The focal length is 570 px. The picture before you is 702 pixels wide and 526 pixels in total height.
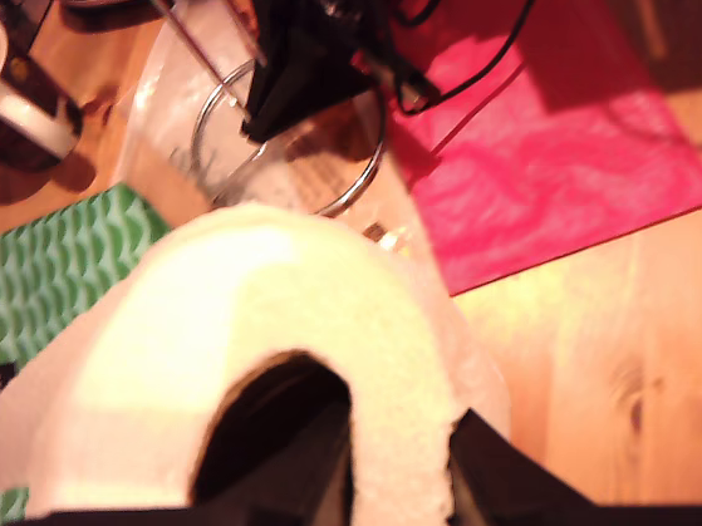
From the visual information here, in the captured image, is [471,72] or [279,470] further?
[471,72]

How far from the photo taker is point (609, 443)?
11.20 inches

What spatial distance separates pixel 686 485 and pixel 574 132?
20.3 centimetres

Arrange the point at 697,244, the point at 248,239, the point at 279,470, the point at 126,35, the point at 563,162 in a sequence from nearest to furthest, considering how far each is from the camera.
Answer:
the point at 279,470 < the point at 248,239 < the point at 697,244 < the point at 563,162 < the point at 126,35

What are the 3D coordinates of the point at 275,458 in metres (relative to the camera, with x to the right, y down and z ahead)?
(-0.013, 0.035, 0.101)

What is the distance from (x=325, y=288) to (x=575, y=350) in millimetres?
236

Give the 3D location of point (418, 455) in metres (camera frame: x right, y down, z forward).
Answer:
(0.012, 0.033, 0.097)

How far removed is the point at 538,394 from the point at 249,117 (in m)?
0.233

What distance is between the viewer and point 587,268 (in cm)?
31.5

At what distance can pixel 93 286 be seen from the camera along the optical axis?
1.090 feet

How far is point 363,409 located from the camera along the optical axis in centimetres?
9.9

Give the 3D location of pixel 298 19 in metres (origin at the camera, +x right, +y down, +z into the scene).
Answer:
(-0.029, -0.134, 0.317)

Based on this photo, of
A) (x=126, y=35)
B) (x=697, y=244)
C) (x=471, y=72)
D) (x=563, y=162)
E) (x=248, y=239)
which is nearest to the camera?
(x=248, y=239)

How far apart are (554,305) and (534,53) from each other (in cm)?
16.7

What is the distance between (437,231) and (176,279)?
246 millimetres

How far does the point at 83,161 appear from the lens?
0.422 m

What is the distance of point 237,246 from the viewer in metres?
0.115

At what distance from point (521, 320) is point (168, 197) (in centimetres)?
24.6

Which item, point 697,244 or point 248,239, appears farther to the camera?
point 697,244

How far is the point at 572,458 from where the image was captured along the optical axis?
0.939 feet

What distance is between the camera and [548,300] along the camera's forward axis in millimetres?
314

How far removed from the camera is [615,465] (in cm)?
28.1
